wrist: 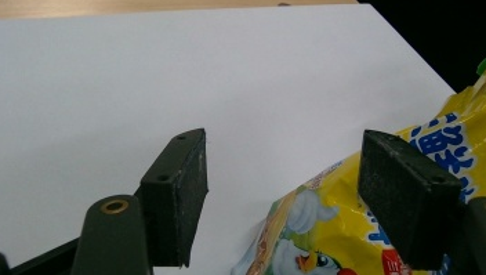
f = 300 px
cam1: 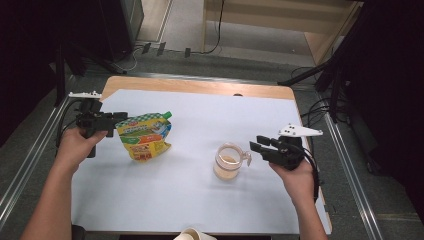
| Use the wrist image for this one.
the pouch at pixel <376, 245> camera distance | 0.122 meters |
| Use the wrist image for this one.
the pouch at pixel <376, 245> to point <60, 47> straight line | 0.271 meters |
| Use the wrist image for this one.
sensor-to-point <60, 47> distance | 0.252 meters |
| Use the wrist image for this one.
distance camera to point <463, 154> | 0.115 meters |
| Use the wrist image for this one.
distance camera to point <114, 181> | 0.207 meters |
